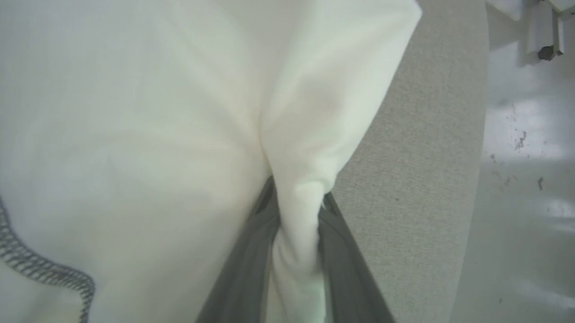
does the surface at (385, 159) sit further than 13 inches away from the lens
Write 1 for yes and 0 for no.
0

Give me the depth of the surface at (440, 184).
7.9 inches, roughly.

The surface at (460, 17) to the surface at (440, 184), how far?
Estimated: 7.0 inches.

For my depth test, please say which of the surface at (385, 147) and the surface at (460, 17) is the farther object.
the surface at (460, 17)

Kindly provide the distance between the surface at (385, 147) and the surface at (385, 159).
My estimate is 0.4 inches.

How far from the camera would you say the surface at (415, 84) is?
Roughly 7.5 inches from the viewpoint.

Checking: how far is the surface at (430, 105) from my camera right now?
Maybe 7.8 inches.

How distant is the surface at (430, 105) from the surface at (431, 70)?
It's about 1.3 inches.

